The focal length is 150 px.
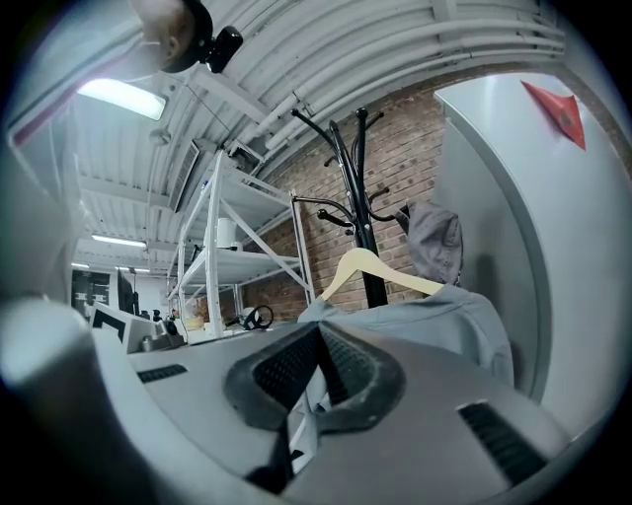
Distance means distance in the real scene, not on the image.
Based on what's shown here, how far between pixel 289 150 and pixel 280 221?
810 mm

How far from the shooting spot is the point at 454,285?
21.7 cm

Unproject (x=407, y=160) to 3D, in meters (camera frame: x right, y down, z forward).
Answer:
(0.540, -0.552, 0.748)

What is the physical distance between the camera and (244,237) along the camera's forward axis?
145.5 cm

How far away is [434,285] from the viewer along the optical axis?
21.0 centimetres

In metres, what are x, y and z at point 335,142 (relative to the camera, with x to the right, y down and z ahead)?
(0.054, -0.350, 0.418)

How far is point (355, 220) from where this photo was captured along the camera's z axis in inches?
14.88

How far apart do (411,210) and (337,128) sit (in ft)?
1.285

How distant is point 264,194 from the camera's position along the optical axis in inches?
36.47

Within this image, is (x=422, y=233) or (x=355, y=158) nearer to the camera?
(x=422, y=233)

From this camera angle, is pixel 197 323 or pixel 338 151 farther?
pixel 197 323

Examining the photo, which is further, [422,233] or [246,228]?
[246,228]

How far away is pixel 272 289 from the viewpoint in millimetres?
1297

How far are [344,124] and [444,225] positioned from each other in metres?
1.302

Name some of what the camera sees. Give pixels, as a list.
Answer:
- hanger (380, 272)

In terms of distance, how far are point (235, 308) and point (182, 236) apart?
3.050 ft

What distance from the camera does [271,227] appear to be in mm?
1337

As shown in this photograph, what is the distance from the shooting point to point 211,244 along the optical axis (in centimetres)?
52.5
